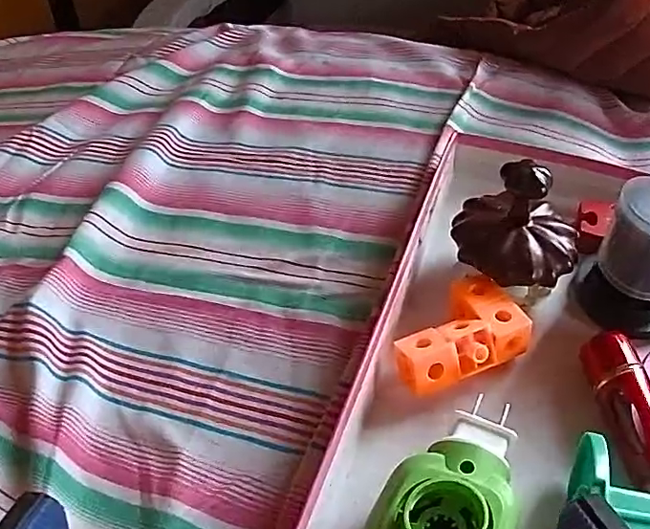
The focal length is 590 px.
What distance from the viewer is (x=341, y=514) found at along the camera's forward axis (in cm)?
21.5

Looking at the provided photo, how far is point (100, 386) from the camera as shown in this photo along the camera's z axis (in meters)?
0.272

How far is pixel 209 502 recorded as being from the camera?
0.222m

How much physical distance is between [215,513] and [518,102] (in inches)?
14.47

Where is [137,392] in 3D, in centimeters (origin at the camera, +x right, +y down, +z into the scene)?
(-9.1, 6.1, 27.0)

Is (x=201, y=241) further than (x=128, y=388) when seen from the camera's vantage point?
Yes

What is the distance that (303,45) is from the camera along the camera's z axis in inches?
20.46

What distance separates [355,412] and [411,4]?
3.019 feet

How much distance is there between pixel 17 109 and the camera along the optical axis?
50.9 centimetres

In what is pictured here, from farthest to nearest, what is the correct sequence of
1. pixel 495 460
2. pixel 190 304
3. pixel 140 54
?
pixel 140 54 → pixel 190 304 → pixel 495 460

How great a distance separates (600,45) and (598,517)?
0.431 metres

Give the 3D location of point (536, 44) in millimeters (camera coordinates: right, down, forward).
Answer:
(178, -188, 449)

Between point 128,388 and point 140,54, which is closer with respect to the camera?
point 128,388

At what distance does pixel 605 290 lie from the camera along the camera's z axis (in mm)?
267

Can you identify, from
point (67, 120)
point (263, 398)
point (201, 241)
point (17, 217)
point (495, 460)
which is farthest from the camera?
point (67, 120)

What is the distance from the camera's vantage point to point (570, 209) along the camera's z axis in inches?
12.99

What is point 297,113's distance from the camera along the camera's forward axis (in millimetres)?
435

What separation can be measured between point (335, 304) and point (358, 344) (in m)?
0.029

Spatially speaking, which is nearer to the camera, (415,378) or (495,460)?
(495,460)

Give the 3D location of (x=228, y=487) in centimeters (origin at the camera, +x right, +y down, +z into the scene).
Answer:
(-4.0, 9.2, 22.8)

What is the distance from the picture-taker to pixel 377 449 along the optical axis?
23.5cm

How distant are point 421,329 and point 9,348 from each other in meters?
0.220

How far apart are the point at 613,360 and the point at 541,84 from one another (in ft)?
0.975
